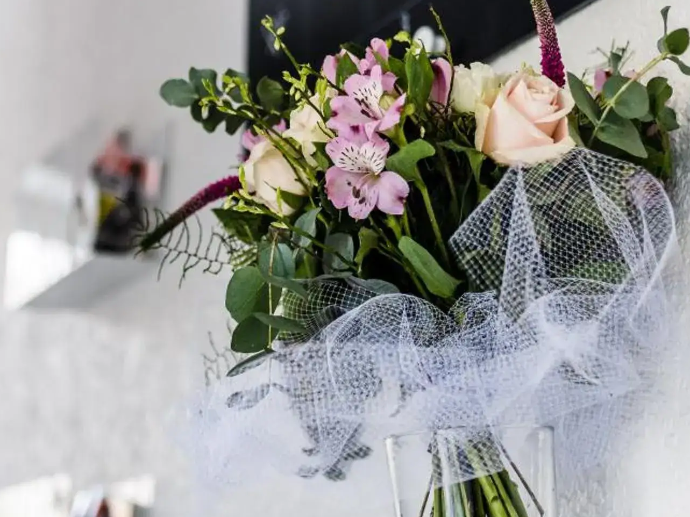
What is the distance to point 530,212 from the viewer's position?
0.94 m

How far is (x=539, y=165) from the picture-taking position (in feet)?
3.13

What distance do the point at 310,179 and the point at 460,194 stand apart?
0.11m

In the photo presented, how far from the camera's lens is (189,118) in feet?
6.04

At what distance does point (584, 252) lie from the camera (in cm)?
94

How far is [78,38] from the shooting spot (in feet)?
7.75

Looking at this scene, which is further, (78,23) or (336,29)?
(78,23)

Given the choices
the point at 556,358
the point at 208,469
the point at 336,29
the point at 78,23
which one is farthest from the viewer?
the point at 78,23

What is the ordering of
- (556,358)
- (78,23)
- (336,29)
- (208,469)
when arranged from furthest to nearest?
(78,23)
(336,29)
(208,469)
(556,358)

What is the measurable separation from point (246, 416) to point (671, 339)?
30cm

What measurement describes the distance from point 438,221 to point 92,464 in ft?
3.82

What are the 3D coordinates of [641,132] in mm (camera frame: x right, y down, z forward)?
(206, -89, 1012)

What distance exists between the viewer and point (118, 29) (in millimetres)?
2172

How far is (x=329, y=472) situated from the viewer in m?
1.14

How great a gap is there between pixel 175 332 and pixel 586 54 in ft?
2.70

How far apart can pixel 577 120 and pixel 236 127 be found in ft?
1.01

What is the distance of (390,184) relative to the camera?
38.3 inches

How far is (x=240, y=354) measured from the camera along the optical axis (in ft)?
4.24

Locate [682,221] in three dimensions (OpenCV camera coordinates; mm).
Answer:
(237, -27, 1032)

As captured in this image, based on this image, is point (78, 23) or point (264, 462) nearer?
point (264, 462)

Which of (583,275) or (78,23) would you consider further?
(78,23)

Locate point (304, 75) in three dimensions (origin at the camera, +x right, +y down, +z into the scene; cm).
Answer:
(-3, -14, 106)
